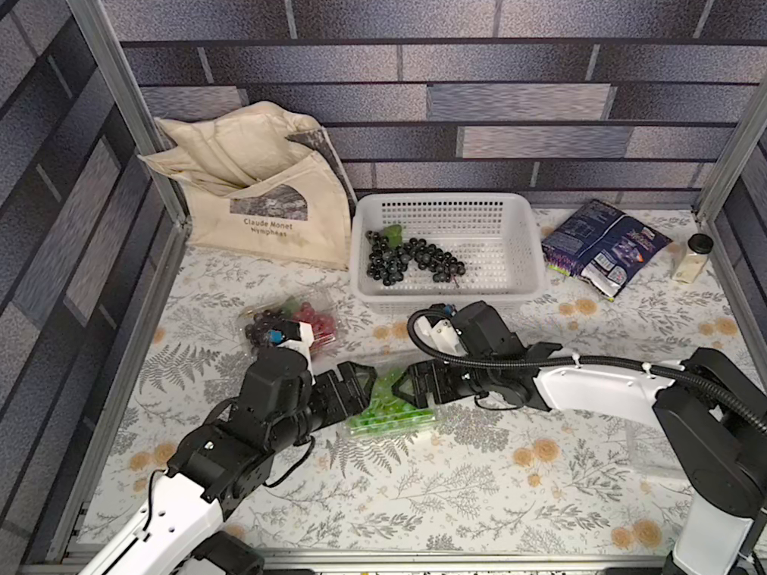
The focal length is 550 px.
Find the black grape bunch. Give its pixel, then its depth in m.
(389, 253), 1.047 m
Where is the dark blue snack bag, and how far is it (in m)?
(612, 250), 1.107 m
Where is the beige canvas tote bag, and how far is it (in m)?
(286, 198), 1.083 m
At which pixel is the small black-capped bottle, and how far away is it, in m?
(698, 247), 1.043 m
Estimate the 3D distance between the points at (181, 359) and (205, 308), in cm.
11.4
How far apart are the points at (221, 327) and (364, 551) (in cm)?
48.3
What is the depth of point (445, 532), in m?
0.814
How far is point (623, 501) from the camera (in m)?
0.844
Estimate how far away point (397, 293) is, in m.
1.095
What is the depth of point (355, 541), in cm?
80.5
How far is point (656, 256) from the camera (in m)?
1.145
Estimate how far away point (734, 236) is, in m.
1.193
